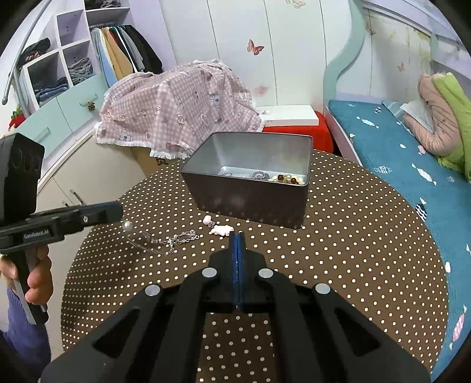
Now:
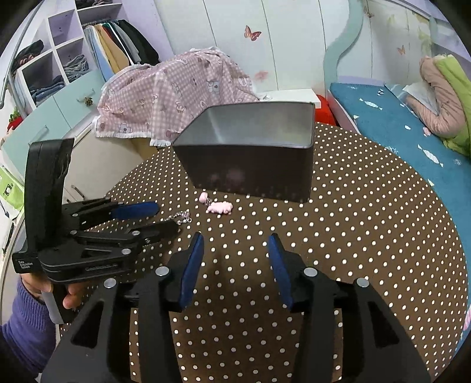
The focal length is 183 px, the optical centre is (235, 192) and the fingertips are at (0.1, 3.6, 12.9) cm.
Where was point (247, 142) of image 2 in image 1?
[249, 171]
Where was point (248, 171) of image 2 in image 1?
[250, 199]
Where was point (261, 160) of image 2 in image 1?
[261, 191]
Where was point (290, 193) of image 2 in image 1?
[286, 220]
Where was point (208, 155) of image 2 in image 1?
[214, 183]
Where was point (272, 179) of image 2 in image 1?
[271, 207]
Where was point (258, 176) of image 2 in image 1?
[258, 204]
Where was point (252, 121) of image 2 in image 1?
[254, 149]
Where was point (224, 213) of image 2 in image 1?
[226, 235]
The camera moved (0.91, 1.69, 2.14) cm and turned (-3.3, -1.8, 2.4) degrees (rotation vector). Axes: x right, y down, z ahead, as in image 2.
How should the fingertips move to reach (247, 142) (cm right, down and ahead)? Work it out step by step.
In image 1: (249, 171)
Lens distortion: too large to triangulate
Estimated depth ≈ 14.7 cm
Right of the camera = (x - centre x) × depth / focal length = (247 - 235) × 14.7 / 183 = 1.0 cm
Down from the camera = (y - centre y) × depth / focal length = (142 - 192) × 14.7 / 183 = -4.0 cm
Offset = (right, down, depth) - fingertips = (1.0, -4.0, 14.7) - (0.1, 3.6, 12.9) = (0.9, -7.6, 1.8) cm
Would the fingertips close on that exact spot? no
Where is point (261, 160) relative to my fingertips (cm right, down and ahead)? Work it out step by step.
In image 1: (261, 191)
Lens distortion: too large to triangulate
Estimated depth ≈ 15.2 cm
Right of the camera = (x - centre x) × depth / focal length = (261 - 235) × 15.2 / 183 = 2.2 cm
Down from the camera = (y - centre y) × depth / focal length = (160 - 192) × 15.2 / 183 = -2.7 cm
Offset = (right, down, depth) - fingertips = (2.2, -2.7, 15.2) - (0.1, 3.6, 12.9) = (2.1, -6.3, 2.3) cm
Would the fingertips close on that exact spot? no
